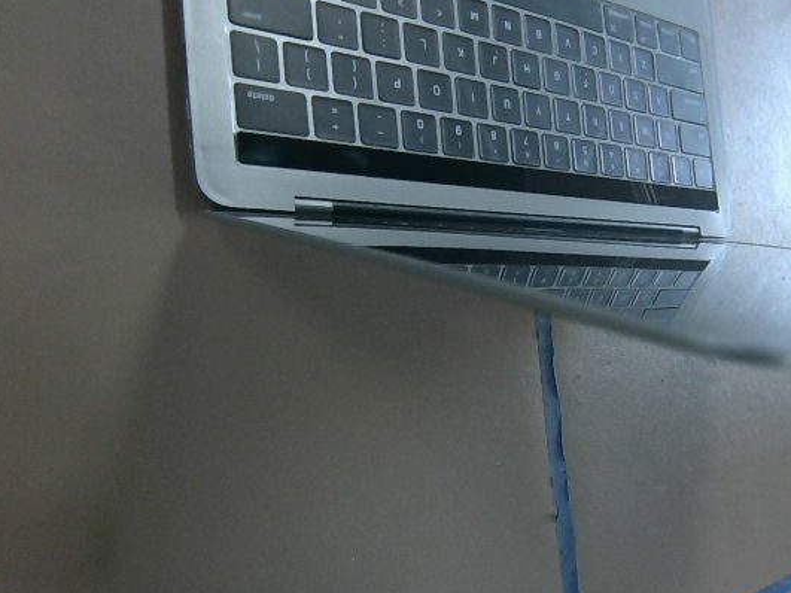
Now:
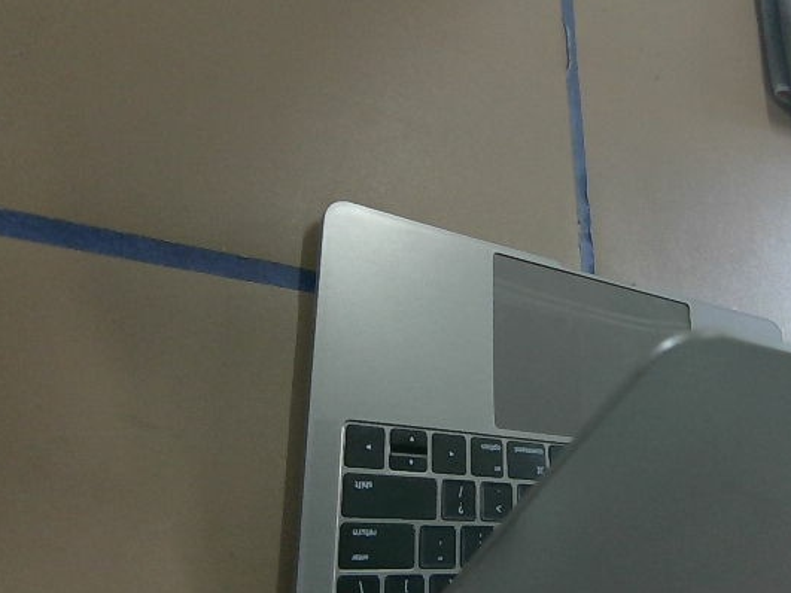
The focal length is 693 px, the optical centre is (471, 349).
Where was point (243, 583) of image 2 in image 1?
[126, 26]
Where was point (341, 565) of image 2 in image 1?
[232, 19]
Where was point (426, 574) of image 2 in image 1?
[327, 49]
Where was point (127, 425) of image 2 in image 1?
out of view
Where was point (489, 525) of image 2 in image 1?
[391, 17]
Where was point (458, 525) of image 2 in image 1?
[357, 8]
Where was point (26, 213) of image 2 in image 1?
out of view
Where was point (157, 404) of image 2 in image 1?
out of view
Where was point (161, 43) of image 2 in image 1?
out of view
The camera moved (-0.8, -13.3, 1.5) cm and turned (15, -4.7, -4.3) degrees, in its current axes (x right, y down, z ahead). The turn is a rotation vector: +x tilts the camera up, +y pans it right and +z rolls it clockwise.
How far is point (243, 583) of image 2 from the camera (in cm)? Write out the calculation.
Same point in image 1: (126, 26)
Lens distortion: small
With the camera's turn undone = (126, 26) rotated by (-15, 4.7, 4.3) degrees = (235, 214)
Parallax in y = 214 - 583 = -369 px
Pixels from centre = 214 - 349 = -135 px
Depth = (focal length * move down - pixels from centre * move ahead) / parallax = (693 * (-13.3) - (-135) * 1.5) / (-369) = (-9216.9 - (-202.5)) / (-369) = -9014.4 / (-369) = 24.4 cm
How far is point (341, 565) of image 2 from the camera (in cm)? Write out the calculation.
Same point in image 1: (232, 19)
Lens distortion: small
With the camera's turn undone = (232, 19) rotated by (-15, 4.7, 4.3) degrees = (327, 213)
Parallax in y = 213 - 565 = -352 px
Pixels from centre = 213 - 349 = -136 px
Depth = (focal length * move down - pixels from centre * move ahead) / parallax = (693 * (-13.3) - (-136) * 1.5) / (-352) = (-9216.9 - (-204)) / (-352) = -9012.9 / (-352) = 25.6 cm
